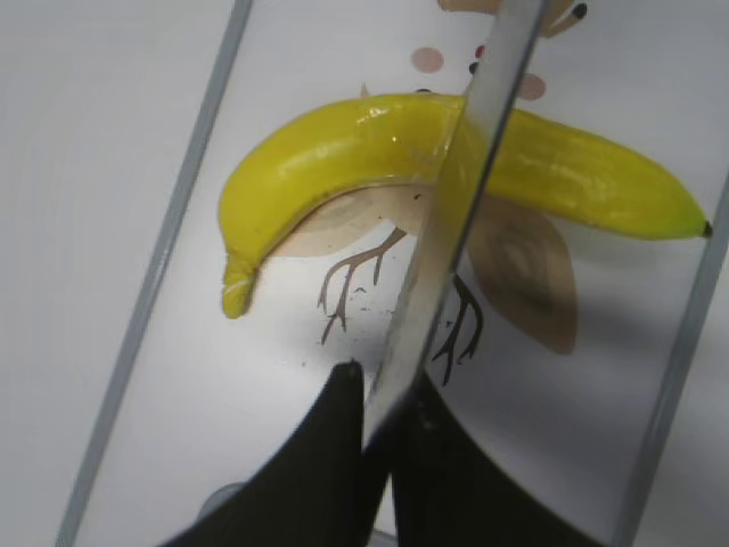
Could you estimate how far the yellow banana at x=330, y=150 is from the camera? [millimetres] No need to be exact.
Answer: 209 millimetres
